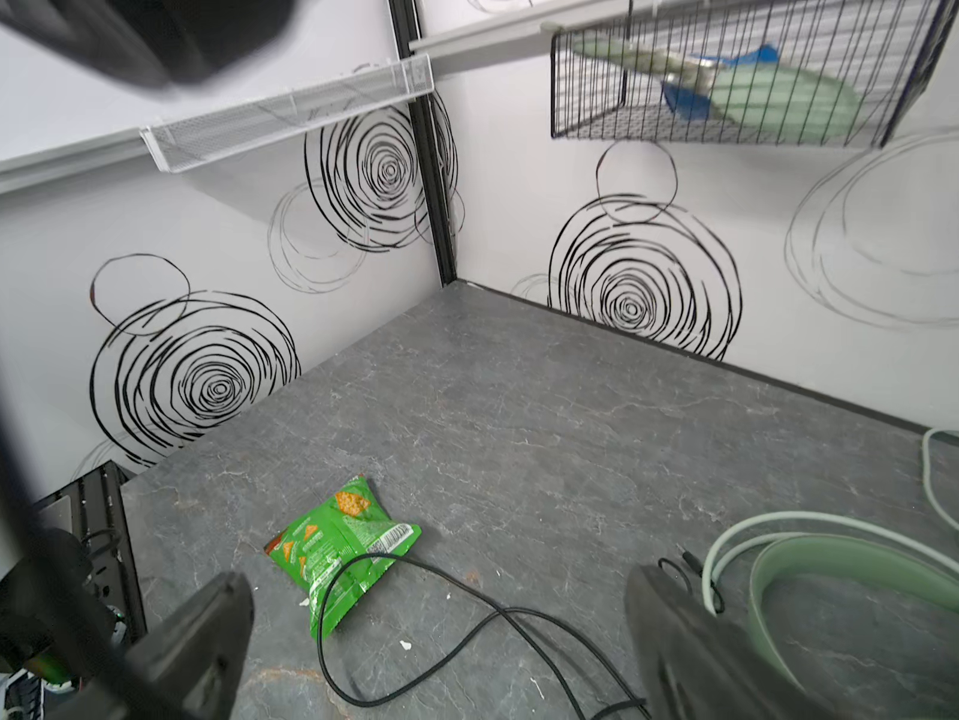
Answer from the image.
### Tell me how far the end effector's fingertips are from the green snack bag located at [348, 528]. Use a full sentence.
The green snack bag located at [348, 528] is located 34.5 centimetres from the end effector's fingertips.

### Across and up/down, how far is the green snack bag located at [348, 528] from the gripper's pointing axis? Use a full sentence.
In the gripper's own frame, pointing the fingers straight at the green snack bag located at [348, 528] calls for a shift of 8.7 centimetres left and 24.1 centimetres down.

